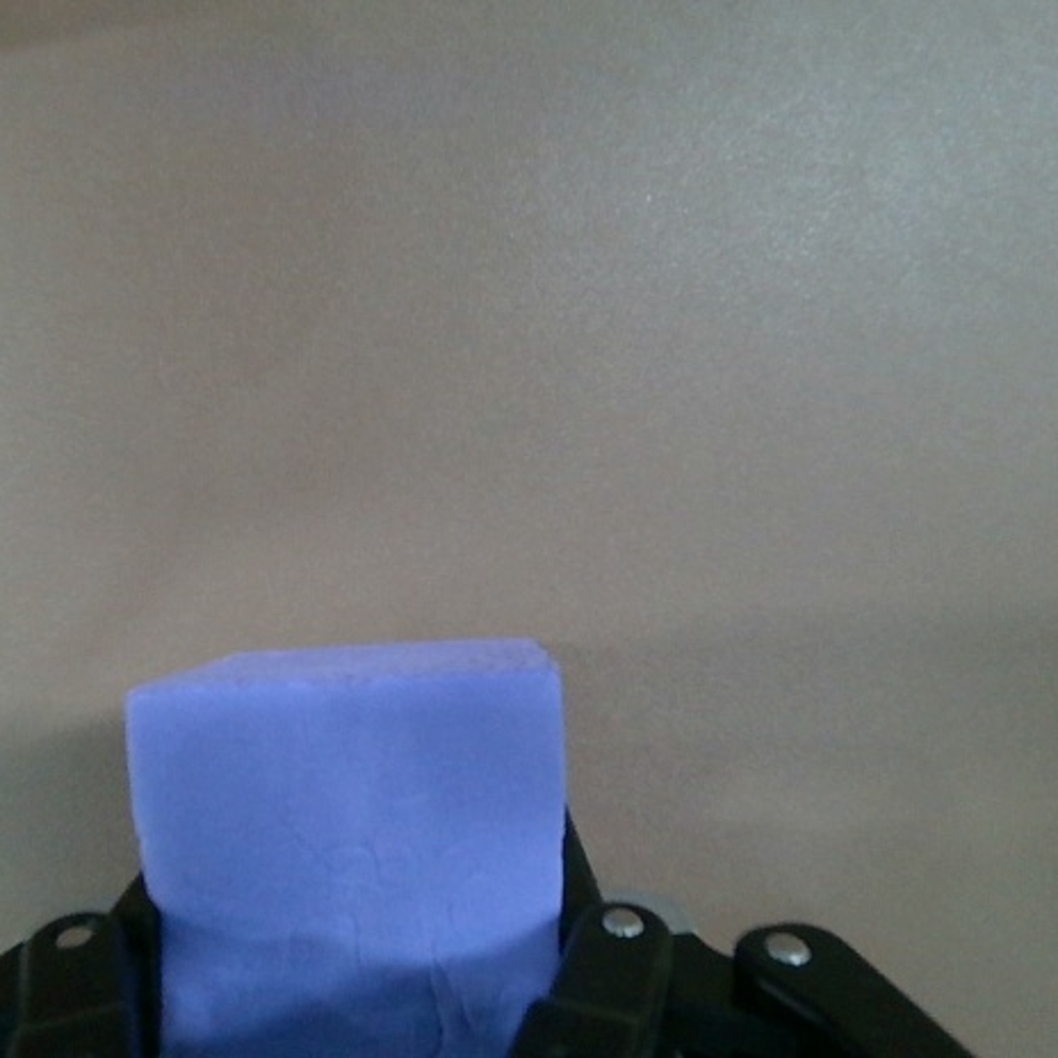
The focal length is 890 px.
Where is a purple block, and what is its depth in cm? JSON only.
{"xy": [347, 808], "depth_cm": 11.5}
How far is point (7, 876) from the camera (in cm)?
19.1
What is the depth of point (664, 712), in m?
0.19
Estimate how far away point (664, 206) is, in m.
0.18
